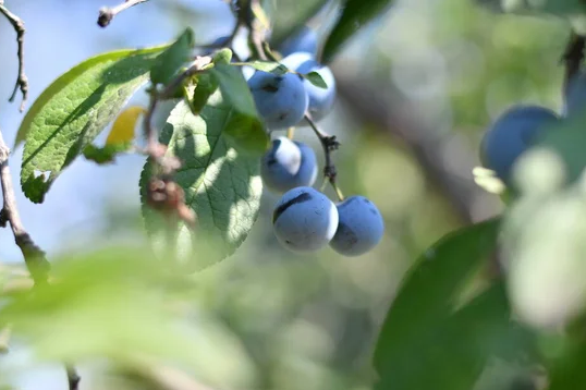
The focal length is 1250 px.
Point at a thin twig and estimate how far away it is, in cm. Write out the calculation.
Position in the image: (327, 155)
Edges: (308, 113), (341, 200)
Size in pixels = sqrt((341 - 308)**2 + (200 - 113)**2) = 93 px
Actual size ~ 3.4 cm
Distance = focal length * actual size / size in pixels = 1250 * 3.4 / 93 = 45.7 cm
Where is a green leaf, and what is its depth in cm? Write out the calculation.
Position in the image: (210, 181)
Edges: (195, 266), (221, 94)
Size in pixels = sqrt((221 - 195)**2 + (266 - 94)**2) = 174 px
Actual size ~ 5.6 cm
Distance = focal length * actual size / size in pixels = 1250 * 5.6 / 174 = 40.2 cm
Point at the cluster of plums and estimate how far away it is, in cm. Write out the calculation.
Position in the image: (300, 160)
Edges: (280, 47), (334, 250)
Size in pixels = sqrt((334 - 280)**2 + (250 - 47)**2) = 210 px
Actual size ~ 7.6 cm
Distance = focal length * actual size / size in pixels = 1250 * 7.6 / 210 = 45.2 cm
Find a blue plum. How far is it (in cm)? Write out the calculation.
Position in the image: (513, 137)
Edges: (486, 167), (541, 107)
Size in pixels = sqrt((541 - 486)**2 + (167 - 107)**2) = 81 px
Actual size ~ 2.4 cm
Distance = focal length * actual size / size in pixels = 1250 * 2.4 / 81 = 37.0 cm
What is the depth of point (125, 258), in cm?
26.9
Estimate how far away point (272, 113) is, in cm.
42.6
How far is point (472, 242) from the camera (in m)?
0.345
